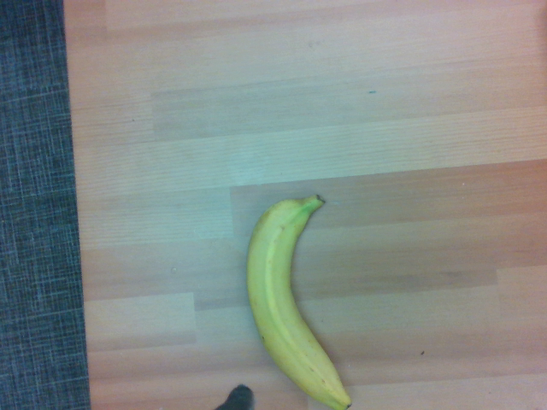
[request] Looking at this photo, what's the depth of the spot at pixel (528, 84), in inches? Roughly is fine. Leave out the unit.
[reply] 17
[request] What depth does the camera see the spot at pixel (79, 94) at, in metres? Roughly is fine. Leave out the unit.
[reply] 0.45
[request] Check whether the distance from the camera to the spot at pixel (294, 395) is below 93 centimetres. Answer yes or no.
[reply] yes
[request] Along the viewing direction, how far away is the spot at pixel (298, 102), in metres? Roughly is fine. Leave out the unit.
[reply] 0.45
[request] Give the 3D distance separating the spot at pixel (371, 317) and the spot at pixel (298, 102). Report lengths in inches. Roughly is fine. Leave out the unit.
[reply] 8
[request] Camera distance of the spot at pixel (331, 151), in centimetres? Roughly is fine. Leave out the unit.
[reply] 44
